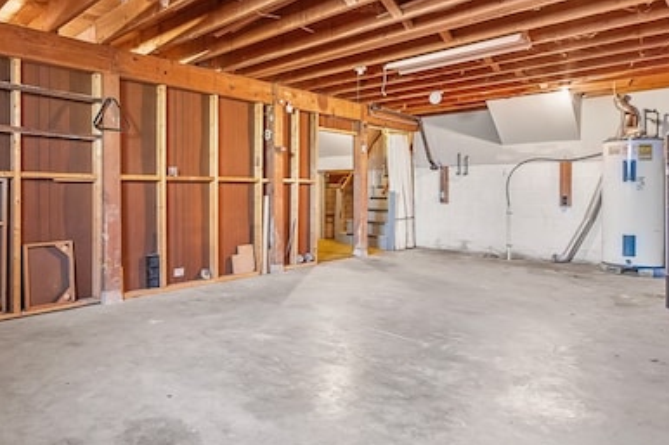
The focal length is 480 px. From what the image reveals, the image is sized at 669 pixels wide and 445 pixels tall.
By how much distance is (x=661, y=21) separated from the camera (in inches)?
167

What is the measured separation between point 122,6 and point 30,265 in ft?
7.53

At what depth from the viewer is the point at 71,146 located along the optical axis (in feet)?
13.0

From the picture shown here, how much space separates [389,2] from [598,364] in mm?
2828

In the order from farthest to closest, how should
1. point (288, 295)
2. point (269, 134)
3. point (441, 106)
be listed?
point (441, 106) → point (269, 134) → point (288, 295)

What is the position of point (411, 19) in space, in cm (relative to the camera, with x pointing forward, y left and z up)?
(407, -64, 174)

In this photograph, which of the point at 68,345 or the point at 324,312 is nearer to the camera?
the point at 68,345

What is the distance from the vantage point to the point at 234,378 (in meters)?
2.53

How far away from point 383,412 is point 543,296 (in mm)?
3148

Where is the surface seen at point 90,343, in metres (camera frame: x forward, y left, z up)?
(3.02, 1.60, -0.79)

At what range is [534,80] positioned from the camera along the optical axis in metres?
6.13

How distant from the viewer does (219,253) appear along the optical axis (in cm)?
527

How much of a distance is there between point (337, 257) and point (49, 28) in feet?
16.2

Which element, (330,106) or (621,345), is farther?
(330,106)

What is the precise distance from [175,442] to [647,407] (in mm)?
2124

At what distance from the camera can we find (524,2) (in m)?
3.52

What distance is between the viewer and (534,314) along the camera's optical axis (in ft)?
13.5

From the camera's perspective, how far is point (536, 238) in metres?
7.53

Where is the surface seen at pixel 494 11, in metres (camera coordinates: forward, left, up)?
(3.66, -1.19, 1.61)

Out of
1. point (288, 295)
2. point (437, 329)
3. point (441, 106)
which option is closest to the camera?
point (437, 329)

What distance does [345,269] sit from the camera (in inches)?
246

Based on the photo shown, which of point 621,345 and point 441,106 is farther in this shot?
point 441,106

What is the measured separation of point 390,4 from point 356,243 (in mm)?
4358
